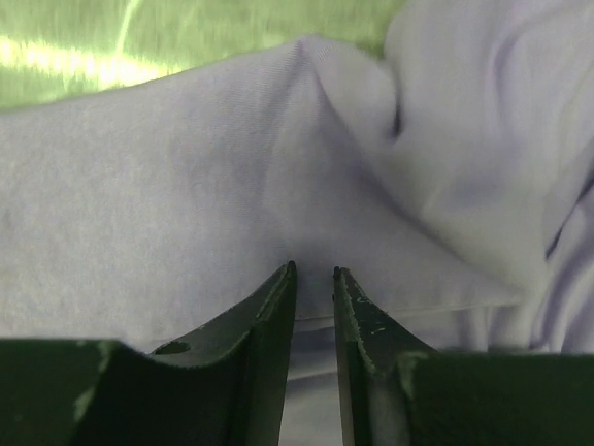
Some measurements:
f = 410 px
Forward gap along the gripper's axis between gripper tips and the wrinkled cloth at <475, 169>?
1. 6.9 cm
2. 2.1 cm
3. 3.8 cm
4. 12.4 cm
3. 3.8 cm
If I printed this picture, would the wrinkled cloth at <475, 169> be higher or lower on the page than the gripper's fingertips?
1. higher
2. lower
1. higher
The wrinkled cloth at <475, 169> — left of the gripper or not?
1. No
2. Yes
1. No
